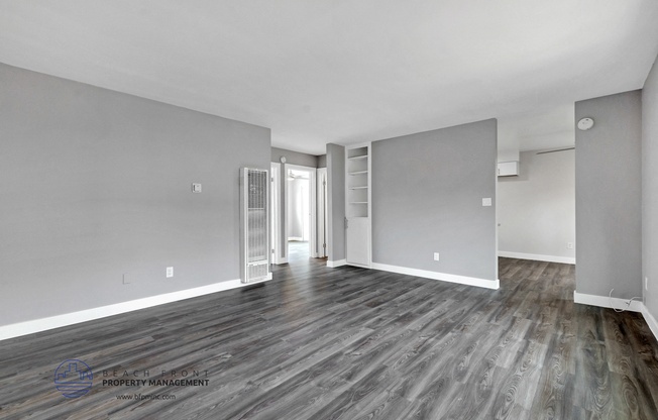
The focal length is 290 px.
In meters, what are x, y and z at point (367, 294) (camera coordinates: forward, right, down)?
(3.91, 0.52, 1.14)

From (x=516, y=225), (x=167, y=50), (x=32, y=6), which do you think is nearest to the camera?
(x=32, y=6)

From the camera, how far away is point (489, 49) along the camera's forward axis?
2.38 metres

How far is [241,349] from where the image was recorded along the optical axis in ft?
7.75

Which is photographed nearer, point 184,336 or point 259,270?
point 184,336

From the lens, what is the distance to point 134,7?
1865 millimetres

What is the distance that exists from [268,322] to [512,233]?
20.3ft

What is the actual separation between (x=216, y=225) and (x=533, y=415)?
372 cm

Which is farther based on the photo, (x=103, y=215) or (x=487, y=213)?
(x=487, y=213)

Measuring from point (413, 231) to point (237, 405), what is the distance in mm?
3968

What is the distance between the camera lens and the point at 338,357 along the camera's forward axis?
2.23 metres

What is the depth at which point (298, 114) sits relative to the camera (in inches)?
157

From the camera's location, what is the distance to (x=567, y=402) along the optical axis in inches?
67.1

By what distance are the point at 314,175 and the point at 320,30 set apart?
4923 mm

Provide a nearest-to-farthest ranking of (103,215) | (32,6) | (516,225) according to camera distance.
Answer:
(32,6) → (103,215) → (516,225)

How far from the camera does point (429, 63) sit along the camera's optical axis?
2590 millimetres

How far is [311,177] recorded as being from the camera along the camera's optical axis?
23.0 ft

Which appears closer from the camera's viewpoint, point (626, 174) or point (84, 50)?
point (84, 50)

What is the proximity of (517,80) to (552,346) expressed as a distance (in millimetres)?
2507

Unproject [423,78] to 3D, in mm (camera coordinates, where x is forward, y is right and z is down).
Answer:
(2898, 944, -1318)

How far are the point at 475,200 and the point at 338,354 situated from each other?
3210 millimetres

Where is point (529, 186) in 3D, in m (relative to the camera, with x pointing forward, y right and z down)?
(6.48, 4.48, -0.53)

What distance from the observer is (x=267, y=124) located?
4461mm
